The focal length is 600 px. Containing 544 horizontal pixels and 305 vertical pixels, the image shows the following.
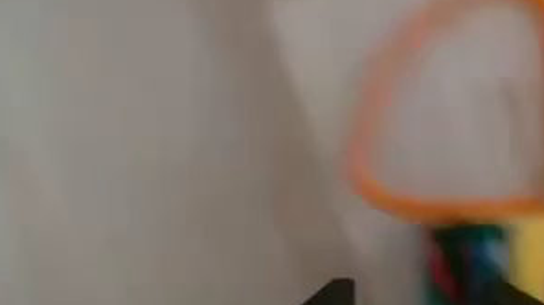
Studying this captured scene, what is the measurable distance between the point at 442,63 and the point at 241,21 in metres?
0.05

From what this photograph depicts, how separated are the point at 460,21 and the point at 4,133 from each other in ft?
0.33

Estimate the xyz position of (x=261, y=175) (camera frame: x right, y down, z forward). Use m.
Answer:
(-0.002, 0.005, 0.132)

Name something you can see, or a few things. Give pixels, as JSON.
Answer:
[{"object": "orange rubber band", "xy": [464, 103]}]

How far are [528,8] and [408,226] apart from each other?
0.06 m

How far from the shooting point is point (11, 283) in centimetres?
12.6

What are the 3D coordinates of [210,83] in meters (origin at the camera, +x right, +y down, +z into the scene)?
(-0.012, -0.014, 0.133)

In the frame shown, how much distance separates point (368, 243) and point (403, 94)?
0.116 feet

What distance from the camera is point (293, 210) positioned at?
13.2 cm

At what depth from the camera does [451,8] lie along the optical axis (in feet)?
0.46

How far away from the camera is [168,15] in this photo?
0.438 ft

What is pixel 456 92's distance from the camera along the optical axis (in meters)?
0.14

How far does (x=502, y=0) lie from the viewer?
14.1 cm

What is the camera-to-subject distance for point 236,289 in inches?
5.08

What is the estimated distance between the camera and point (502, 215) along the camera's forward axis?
135 millimetres
